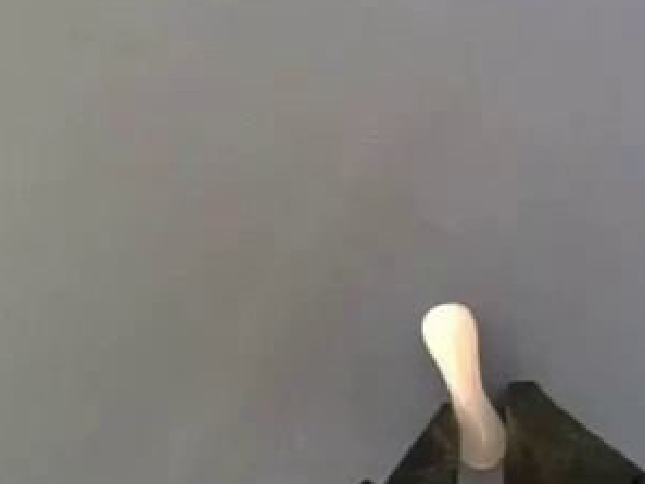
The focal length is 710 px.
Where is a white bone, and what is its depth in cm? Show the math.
Position in the image: (459, 380)
Edge pixels: (441, 304), (494, 467)
Apparent size = √((494 - 441)² + (467 - 304)²) = 171 px
Real size ≈ 2.3 cm
Distance = focal length × real size / apparent size = 710 × 2.3 / 171 = 9.5 cm
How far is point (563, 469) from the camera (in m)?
0.07
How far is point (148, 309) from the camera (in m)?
0.10
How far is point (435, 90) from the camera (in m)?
0.10
